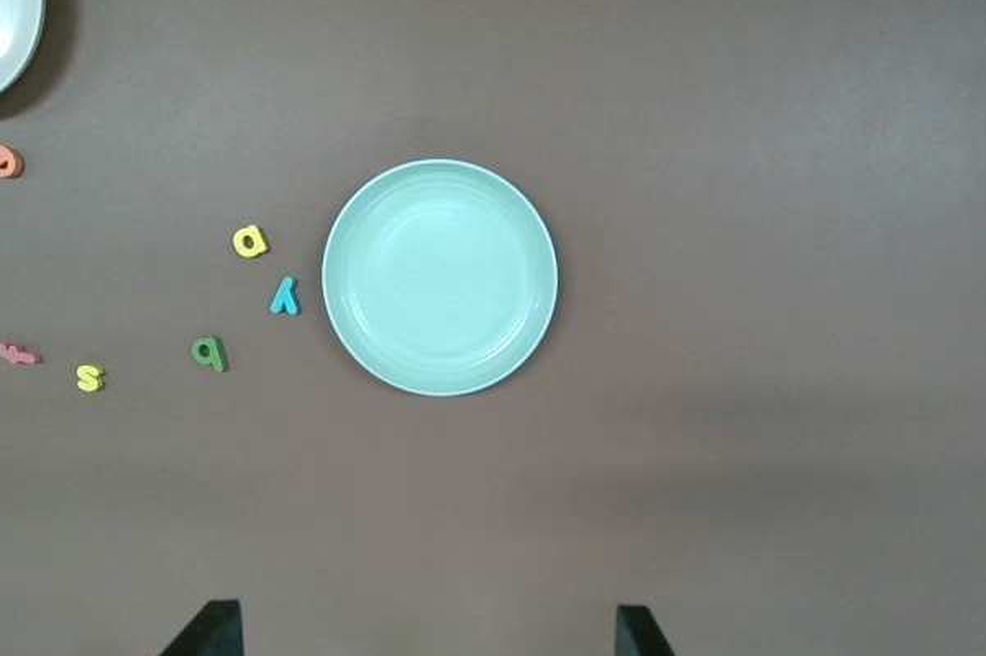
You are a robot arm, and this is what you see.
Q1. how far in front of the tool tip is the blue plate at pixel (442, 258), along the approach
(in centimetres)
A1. 40.7

